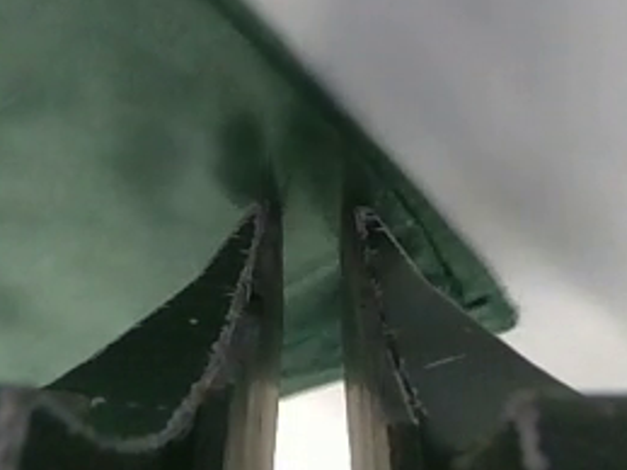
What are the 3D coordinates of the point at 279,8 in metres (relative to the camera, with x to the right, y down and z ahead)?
(-0.005, -0.034, 0.136)

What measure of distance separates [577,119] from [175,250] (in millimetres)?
86

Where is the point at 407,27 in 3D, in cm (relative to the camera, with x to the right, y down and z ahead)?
(1.3, -3.0, 13.2)

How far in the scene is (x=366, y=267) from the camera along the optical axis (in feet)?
0.380

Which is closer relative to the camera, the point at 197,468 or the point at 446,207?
the point at 197,468

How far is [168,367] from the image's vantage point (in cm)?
8.7

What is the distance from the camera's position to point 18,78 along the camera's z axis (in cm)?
16.8

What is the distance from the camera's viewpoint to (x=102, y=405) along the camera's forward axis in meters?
0.077

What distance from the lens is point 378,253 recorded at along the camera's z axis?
0.397 ft

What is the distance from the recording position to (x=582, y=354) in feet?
0.548

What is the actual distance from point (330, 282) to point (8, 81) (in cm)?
6.9

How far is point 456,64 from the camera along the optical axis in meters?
0.133

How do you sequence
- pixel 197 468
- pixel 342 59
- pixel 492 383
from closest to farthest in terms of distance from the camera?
1. pixel 197 468
2. pixel 492 383
3. pixel 342 59

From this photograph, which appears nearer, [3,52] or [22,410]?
[22,410]

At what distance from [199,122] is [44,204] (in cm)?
5.0

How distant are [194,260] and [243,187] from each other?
0.027m

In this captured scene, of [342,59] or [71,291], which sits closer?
[342,59]

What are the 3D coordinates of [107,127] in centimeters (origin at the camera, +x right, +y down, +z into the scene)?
(-3.7, -2.0, 16.9)

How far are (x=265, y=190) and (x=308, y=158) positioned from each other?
1.3cm

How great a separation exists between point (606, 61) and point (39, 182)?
4.47 inches

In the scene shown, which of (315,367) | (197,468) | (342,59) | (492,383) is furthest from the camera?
(315,367)

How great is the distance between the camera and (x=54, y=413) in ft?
0.134

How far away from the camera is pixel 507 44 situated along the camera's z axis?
5.06 inches
